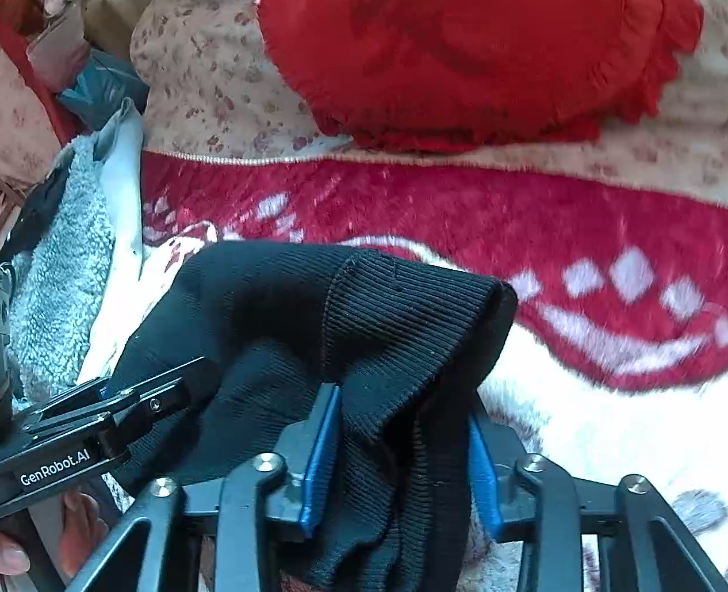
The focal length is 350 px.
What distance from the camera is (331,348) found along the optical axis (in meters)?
0.12

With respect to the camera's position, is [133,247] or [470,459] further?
[133,247]

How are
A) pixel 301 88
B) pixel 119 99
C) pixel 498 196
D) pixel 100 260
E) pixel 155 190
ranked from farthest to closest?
1. pixel 119 99
2. pixel 155 190
3. pixel 100 260
4. pixel 301 88
5. pixel 498 196

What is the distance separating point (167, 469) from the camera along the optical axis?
0.14m

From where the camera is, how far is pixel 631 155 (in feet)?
0.71

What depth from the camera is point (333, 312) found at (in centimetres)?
12.0

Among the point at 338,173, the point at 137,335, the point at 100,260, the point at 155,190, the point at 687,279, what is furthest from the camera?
the point at 155,190

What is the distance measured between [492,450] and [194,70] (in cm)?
70.7

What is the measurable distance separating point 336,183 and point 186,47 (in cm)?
53.5

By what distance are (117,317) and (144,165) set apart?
261 millimetres

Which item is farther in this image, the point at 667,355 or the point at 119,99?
the point at 119,99

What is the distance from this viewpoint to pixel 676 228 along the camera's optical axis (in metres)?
0.13

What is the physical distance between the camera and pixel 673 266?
0.410 ft

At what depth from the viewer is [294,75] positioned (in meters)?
0.31

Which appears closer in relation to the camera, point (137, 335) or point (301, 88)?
point (137, 335)

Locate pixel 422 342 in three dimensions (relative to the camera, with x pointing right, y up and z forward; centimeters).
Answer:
(1.7, -1.4, 10.3)

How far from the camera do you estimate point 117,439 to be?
0.351 ft

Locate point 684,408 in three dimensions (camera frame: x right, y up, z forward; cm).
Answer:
(12.8, -4.5, 9.3)

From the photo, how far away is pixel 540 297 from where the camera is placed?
153 millimetres

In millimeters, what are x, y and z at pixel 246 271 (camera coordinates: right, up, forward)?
(-53, 11, 154)

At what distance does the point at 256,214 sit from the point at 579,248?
0.24 metres

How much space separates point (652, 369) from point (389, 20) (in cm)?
29.7

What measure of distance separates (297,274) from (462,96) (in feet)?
0.73
